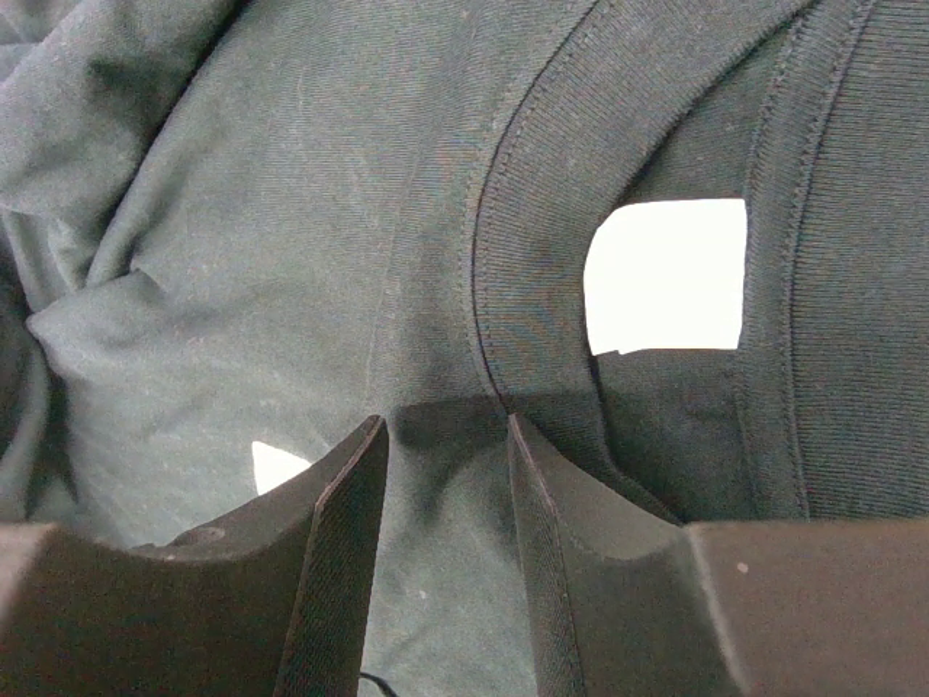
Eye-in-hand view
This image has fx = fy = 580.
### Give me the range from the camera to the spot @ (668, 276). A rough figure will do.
Around 12 centimetres.

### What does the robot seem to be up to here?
Handling a piece of clothing

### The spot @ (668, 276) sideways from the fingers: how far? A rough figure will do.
5 centimetres right.

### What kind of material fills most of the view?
Dark grey fabric

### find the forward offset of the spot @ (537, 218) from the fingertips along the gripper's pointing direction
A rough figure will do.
Around 2 centimetres.

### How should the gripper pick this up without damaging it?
Pinch a fold gently and lift slowly so the stitching isn't strained.

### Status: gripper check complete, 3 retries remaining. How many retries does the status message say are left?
There are 3 retries remaining.

